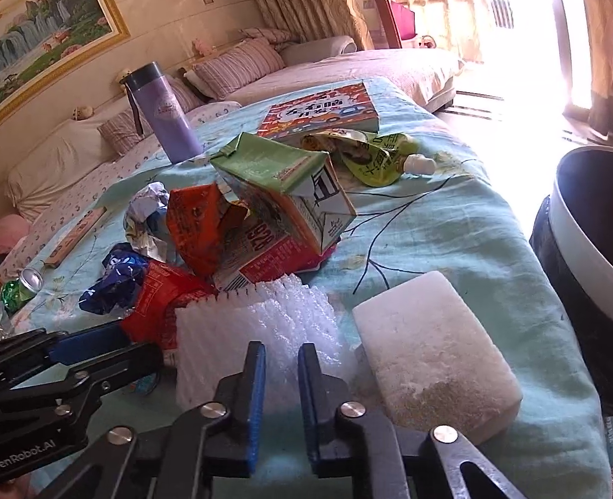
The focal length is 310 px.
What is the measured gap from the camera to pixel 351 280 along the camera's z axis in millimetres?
191

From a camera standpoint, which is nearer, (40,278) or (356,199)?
(356,199)

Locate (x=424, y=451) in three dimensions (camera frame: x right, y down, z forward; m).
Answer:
(0.032, 0.051, 0.063)

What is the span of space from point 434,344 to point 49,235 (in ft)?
5.348

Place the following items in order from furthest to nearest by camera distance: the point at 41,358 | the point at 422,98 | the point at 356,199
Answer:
1. the point at 422,98
2. the point at 356,199
3. the point at 41,358

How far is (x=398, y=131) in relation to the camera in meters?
0.332

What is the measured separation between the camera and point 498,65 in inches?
90.84

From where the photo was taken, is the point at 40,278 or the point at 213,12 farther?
the point at 213,12

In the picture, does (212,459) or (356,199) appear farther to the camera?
(356,199)

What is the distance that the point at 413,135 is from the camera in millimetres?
304

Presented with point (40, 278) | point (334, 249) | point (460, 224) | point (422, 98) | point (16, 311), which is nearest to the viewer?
point (460, 224)

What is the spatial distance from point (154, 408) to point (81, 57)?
2.581m

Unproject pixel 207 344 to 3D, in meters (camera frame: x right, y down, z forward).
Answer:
(-0.044, 0.042, 0.128)

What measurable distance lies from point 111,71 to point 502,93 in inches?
116.37

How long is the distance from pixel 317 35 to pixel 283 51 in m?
0.328

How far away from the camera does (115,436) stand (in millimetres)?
56

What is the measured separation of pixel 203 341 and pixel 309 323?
0.161ft

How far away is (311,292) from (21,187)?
232.2 centimetres

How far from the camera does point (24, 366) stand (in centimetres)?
11.3

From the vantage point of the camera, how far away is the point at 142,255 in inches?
9.03

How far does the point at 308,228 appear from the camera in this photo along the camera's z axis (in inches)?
5.95

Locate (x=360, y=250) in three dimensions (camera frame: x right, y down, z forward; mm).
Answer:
(37, 1, 210)

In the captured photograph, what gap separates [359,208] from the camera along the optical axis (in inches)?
9.73
